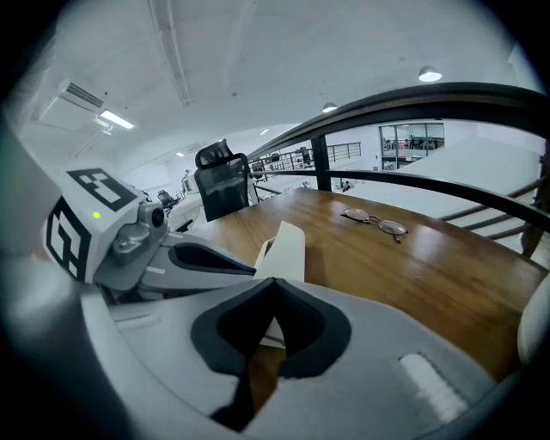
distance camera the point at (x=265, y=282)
9.4 cm
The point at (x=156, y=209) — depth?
9.5 cm
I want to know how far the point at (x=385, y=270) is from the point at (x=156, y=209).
27.0 cm
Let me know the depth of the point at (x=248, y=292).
7.8 cm
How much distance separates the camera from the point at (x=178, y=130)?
288.4 cm
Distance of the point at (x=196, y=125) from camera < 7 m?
yep
